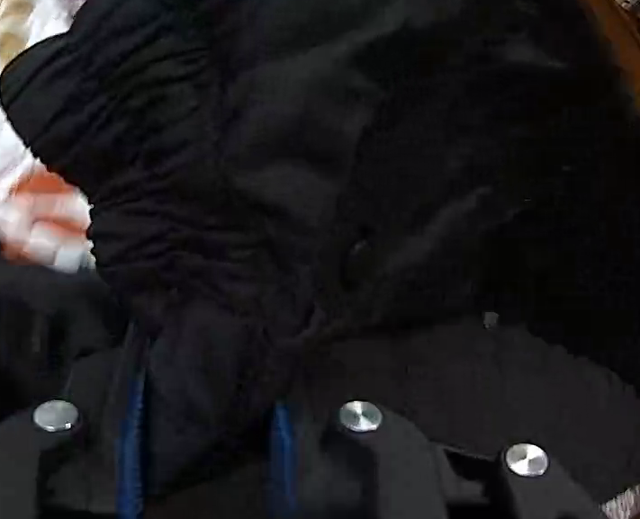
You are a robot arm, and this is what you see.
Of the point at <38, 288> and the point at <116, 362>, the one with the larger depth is the point at <38, 288>.
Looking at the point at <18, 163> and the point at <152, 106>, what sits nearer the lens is the point at <152, 106>.
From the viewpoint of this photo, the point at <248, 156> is 9.7cm away.
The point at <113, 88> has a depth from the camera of 10.1cm.
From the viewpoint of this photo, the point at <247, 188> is 9.8cm away.
